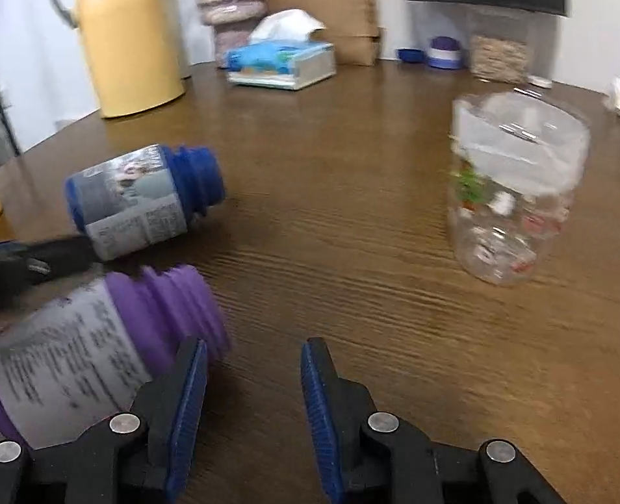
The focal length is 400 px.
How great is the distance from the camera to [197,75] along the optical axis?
68.4 cm

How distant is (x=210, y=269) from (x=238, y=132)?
22.9 centimetres

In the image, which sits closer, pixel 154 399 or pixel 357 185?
pixel 154 399

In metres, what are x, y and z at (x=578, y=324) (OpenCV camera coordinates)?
(0.147, 0.039, 0.180)

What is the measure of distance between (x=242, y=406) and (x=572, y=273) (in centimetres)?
20.5

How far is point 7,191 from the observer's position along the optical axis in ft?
1.21

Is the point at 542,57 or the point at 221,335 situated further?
the point at 542,57

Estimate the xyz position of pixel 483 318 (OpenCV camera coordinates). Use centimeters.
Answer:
(9.1, 3.4, 19.2)

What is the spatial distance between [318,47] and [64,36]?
3.062 feet

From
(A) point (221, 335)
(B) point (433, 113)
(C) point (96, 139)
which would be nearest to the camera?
(A) point (221, 335)

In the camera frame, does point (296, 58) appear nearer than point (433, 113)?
No

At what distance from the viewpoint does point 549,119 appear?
17.9 centimetres

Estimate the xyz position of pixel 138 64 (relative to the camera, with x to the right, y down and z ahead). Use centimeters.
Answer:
(-23.7, -27.0, 48.8)

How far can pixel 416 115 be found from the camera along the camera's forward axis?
42.3 cm

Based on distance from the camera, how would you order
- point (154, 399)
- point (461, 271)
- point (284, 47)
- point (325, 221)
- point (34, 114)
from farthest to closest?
point (34, 114), point (284, 47), point (325, 221), point (461, 271), point (154, 399)

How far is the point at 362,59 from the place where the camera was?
625mm

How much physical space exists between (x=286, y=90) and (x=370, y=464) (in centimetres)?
53.6

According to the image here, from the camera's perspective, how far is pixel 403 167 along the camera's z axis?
323 mm

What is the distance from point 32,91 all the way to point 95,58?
3.386ft

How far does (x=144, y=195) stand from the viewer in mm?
219

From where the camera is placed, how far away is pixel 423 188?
0.30m

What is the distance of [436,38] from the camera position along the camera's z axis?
1.977ft

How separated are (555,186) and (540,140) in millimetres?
25
